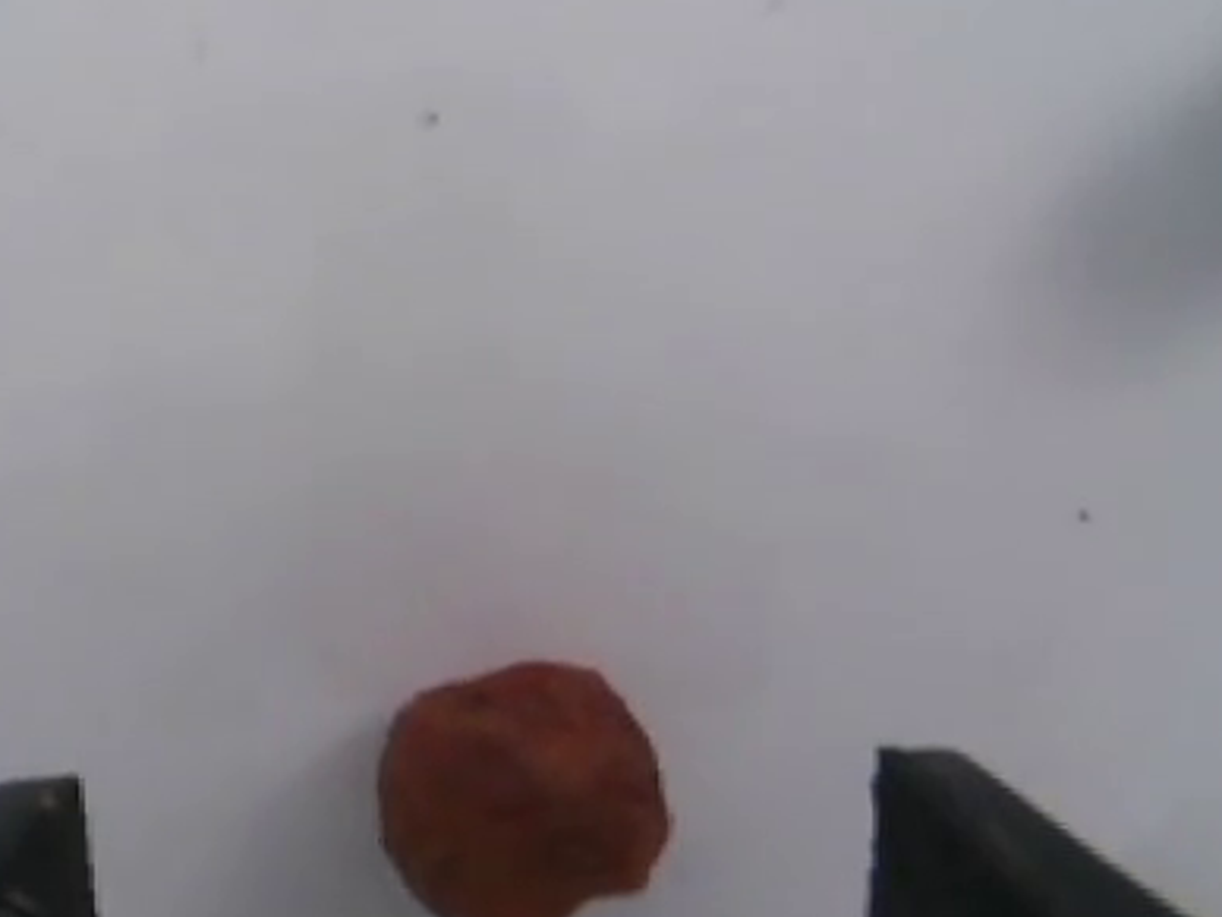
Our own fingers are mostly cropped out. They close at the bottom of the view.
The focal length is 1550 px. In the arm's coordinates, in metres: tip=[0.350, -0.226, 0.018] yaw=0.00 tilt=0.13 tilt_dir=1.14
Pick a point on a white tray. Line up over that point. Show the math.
White tray: pixel (496, 193)
Where the gripper would land: (474, 839)
Error right in the image ≈ 0.004 m
Error up in the image ≈ 0.050 m
Image right, in the arm's axes = (cos(yaw), sin(yaw)) = (cos(0.00), sin(0.00)) = (1.000, 0.000)
Image up, in the arm's axes = (-sin(yaw), cos(yaw)) = (0.000, 1.000)
Move = error right · image right + error up · image up = 0.004 · (1.000, 0.000) + 0.050 · (0.000, 1.000) = (0.004, 0.050) m
New position = tip + move = (0.350, -0.226) + (0.004, 0.050) = (0.354, -0.176) m
Distance to move = √(0.004² + 0.050²) = 0.050 m
Lined up before moving (within 0.02 m)? 0.050 ≥ 0.02, so no
